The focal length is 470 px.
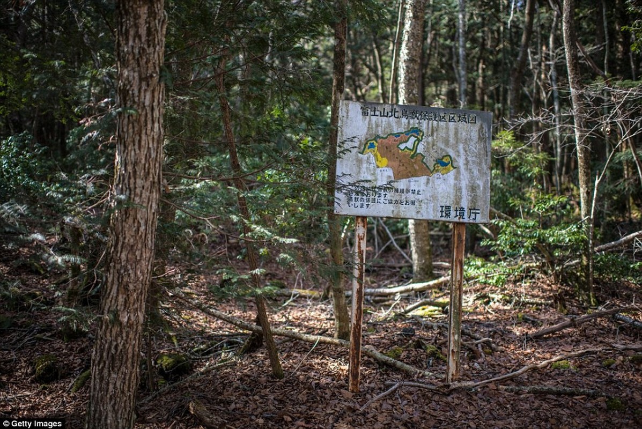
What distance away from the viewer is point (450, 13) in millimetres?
19156

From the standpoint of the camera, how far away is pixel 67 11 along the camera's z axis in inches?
253

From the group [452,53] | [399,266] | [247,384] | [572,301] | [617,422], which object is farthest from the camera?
[452,53]

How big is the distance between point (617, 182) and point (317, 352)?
34.2 ft

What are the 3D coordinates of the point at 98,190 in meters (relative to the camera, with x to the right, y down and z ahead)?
(-2.39, -0.26, 5.05)

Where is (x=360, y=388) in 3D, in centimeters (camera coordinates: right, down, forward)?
(53, 233, 628)

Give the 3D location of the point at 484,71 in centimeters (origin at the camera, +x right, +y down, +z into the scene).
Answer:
(721, -630, 2064)

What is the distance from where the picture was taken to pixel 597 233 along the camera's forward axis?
10.1 metres

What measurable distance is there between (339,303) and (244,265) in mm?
6508

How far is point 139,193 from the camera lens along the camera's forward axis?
14.8ft

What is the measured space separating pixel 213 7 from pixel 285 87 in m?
1.31

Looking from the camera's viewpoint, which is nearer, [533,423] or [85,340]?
[533,423]

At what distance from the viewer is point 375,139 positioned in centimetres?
616

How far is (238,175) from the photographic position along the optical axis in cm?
560

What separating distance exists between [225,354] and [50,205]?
3.52m

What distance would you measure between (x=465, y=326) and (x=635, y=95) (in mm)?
5061

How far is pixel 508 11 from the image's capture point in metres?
18.6

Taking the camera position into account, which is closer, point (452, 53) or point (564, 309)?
point (564, 309)

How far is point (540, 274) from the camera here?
9.77 meters

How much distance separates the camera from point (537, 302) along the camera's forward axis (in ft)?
30.3

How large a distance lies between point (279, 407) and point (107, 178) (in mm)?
3571

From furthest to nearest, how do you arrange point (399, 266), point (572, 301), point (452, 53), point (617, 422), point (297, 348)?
point (452, 53) > point (399, 266) > point (572, 301) > point (297, 348) > point (617, 422)

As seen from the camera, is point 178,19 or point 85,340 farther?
point 85,340
